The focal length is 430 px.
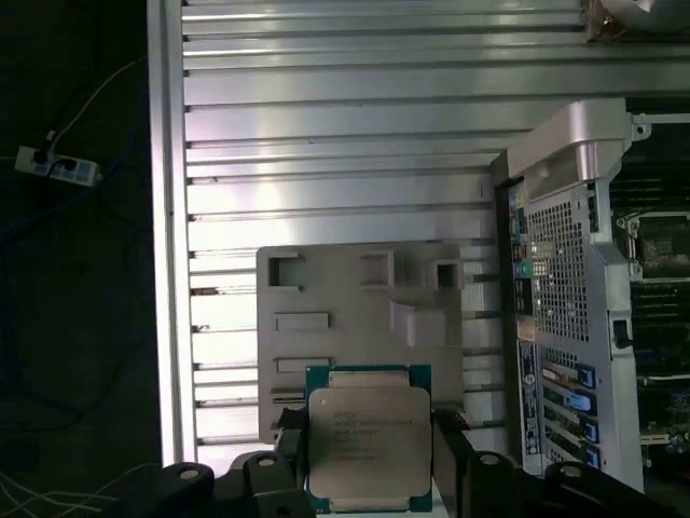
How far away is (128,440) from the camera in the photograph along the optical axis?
1254mm

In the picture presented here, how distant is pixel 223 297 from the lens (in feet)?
1.50

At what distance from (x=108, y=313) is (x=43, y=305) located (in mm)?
190

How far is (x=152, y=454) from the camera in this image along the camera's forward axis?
4.116 feet

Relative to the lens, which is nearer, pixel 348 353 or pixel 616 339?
pixel 616 339

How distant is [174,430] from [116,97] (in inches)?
47.22

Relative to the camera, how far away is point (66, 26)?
4.255 ft

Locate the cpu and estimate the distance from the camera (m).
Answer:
[369, 437], 0.142 m

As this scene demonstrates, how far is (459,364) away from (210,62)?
1.397ft

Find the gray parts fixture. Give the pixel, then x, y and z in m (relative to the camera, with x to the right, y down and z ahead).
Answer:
(356, 313), at (0.012, 0.052, 0.454)

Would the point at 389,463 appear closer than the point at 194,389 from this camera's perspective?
Yes

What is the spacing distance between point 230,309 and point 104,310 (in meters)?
1.00

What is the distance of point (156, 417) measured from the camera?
1258mm

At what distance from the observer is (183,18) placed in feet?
1.53

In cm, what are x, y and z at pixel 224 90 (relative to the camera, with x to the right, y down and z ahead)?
(-13.1, -19.0, 46.4)

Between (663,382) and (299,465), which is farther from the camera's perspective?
(663,382)

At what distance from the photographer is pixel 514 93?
47.4 centimetres

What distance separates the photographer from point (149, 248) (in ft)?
4.17

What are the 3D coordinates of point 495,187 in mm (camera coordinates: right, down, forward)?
(159, -81, 449)
